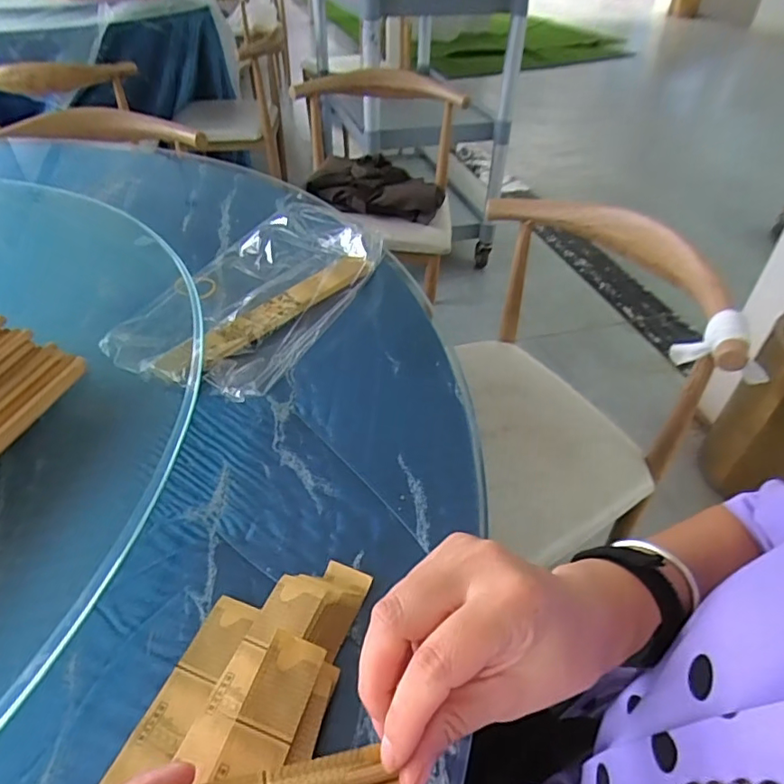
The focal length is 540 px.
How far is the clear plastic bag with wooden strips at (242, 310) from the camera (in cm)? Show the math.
Opposite edges: (149, 377), (353, 223)
Real size: about 26.2 cm
Size in the image = sqrt((353 - 149)^2 + (377 - 223)^2) = 256 px
Depth = focal length * real size / size in the image = 540 * 26.2 / 256 = 55.3 cm
